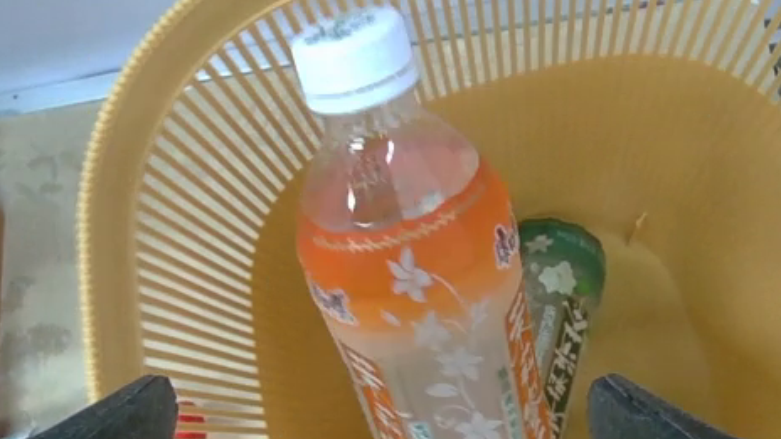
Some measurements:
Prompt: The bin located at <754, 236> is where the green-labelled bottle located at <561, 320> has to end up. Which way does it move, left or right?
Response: right

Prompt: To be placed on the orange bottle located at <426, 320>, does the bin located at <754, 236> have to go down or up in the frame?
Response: down

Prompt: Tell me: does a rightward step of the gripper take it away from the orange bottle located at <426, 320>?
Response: nope

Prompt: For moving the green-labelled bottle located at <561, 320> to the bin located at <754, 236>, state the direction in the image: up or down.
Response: up

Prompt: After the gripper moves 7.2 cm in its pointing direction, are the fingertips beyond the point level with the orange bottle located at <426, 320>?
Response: yep

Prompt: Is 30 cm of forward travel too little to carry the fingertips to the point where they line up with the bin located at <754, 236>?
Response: nope

